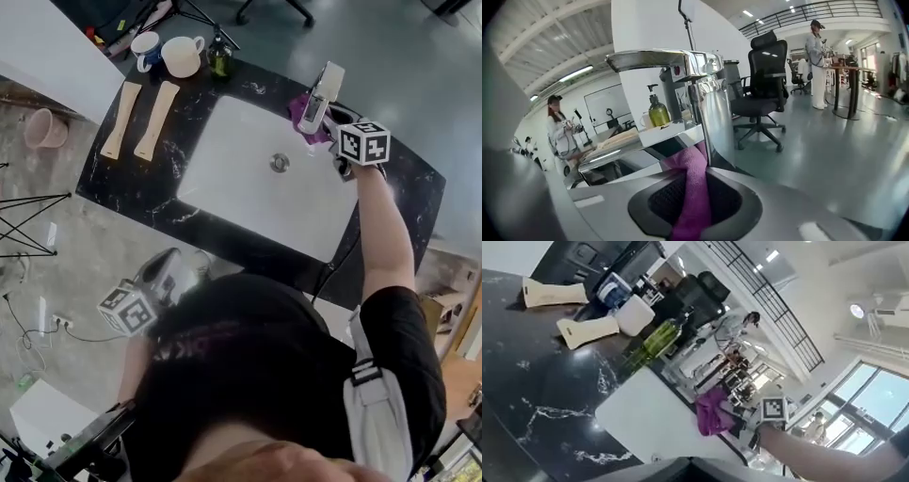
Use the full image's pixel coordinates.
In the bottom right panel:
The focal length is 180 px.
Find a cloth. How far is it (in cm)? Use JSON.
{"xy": [712, 412], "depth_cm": 51.9}
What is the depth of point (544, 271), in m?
0.79
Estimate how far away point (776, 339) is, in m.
5.49
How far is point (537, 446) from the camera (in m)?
0.12
